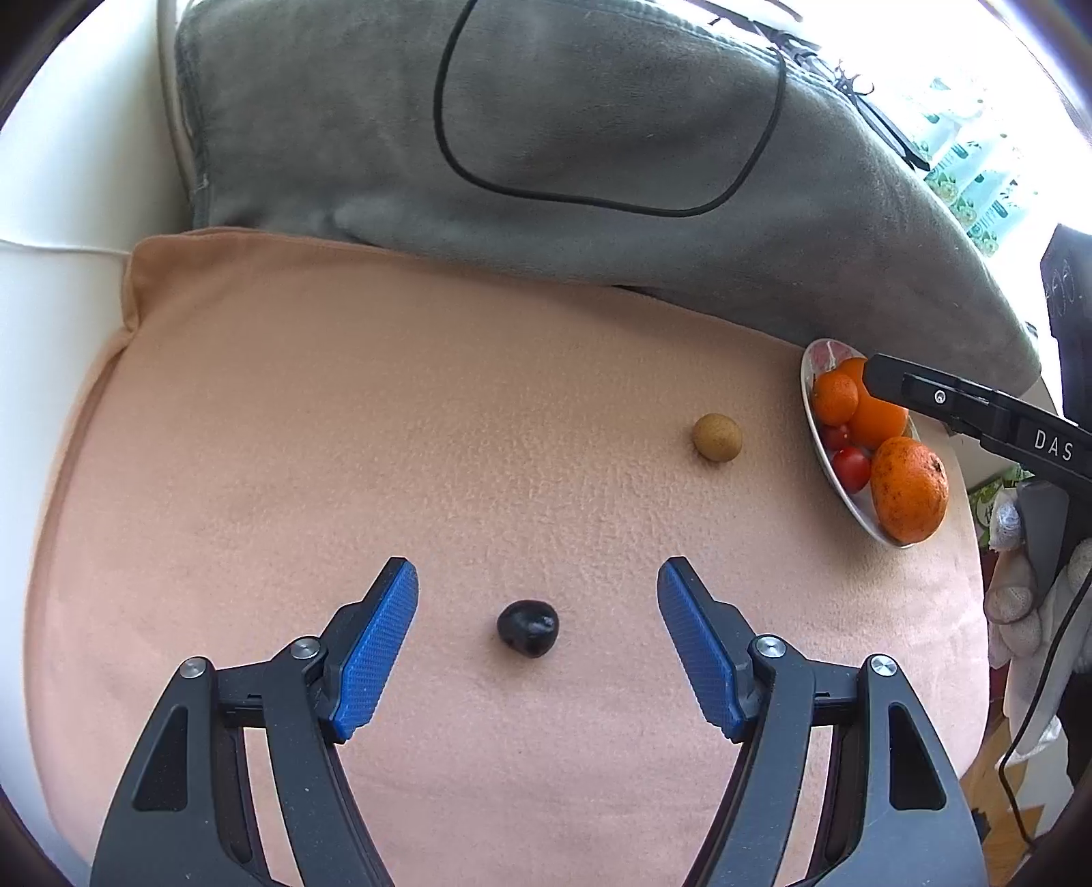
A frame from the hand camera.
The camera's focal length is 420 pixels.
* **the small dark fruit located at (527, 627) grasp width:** 2.4 cm.
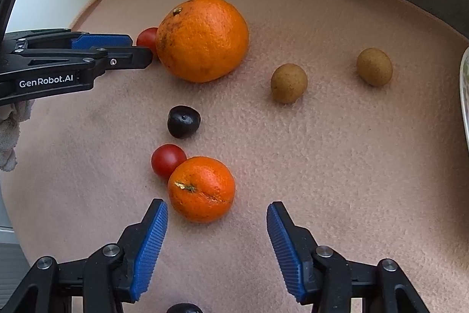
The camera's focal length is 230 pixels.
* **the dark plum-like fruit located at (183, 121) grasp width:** 2.3 cm.
